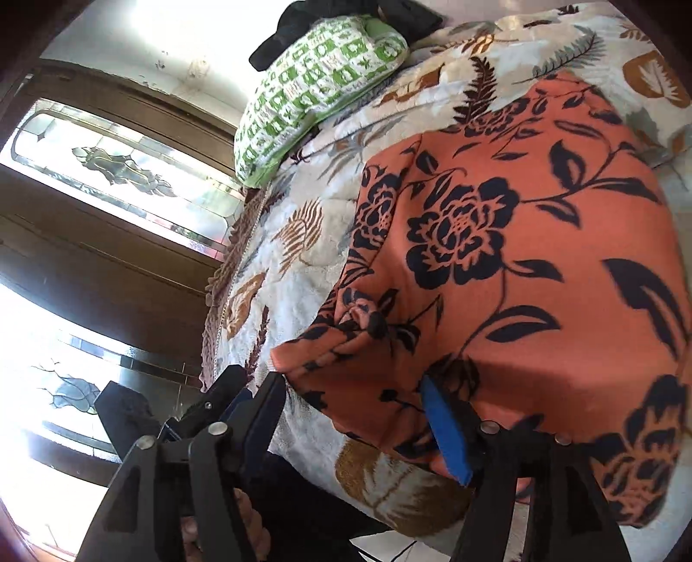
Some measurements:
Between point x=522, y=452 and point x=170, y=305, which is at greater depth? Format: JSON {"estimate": "point x=170, y=305"}
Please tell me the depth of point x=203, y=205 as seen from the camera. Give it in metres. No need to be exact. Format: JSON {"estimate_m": 0.91}
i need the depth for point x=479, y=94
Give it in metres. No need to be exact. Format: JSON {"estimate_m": 0.22}
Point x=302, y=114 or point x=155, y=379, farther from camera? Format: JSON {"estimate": "point x=155, y=379"}
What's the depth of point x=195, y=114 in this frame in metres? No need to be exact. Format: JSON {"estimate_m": 0.78}
